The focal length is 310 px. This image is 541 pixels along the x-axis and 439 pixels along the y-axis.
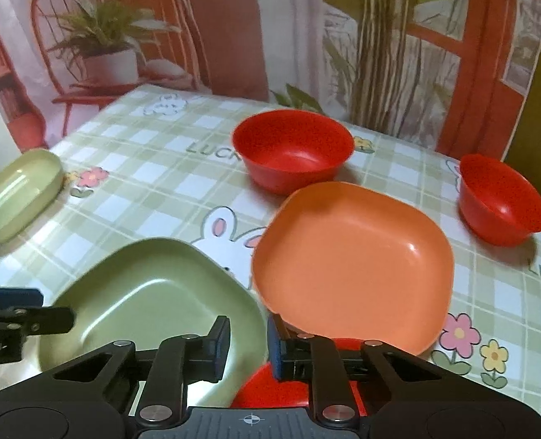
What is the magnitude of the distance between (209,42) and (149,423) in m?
0.535

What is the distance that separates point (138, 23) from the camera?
1.452 feet

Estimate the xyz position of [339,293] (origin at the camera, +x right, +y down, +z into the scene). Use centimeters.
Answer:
(5.3, 5.5, 23.0)

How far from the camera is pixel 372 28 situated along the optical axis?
1.133 feet

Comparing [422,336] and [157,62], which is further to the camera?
[157,62]

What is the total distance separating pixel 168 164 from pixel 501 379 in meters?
0.403

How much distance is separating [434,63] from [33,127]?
0.987 metres

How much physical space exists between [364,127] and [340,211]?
260mm

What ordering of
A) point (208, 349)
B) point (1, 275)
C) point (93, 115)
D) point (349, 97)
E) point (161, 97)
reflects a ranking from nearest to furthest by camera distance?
point (208, 349) < point (1, 275) < point (349, 97) < point (161, 97) < point (93, 115)

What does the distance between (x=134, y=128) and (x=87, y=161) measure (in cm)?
9.0

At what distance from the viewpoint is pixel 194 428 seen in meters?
0.048

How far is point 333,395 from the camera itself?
0.061 m

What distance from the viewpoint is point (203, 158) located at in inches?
14.20

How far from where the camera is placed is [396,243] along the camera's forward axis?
25.7 centimetres

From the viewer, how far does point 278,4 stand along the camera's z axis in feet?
1.204

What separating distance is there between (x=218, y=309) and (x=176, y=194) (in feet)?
0.531

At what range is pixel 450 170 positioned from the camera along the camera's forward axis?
0.359 metres

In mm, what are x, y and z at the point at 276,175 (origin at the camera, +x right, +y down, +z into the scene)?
(6, -39, 272)

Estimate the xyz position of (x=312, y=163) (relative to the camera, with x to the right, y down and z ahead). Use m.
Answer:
(0.046, -0.062, 0.340)

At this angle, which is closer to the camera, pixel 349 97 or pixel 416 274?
pixel 416 274

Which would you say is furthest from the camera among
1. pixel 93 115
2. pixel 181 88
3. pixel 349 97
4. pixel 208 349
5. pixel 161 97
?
pixel 93 115

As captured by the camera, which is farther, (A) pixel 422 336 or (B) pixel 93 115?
(B) pixel 93 115

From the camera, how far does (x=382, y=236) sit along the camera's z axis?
0.862 feet
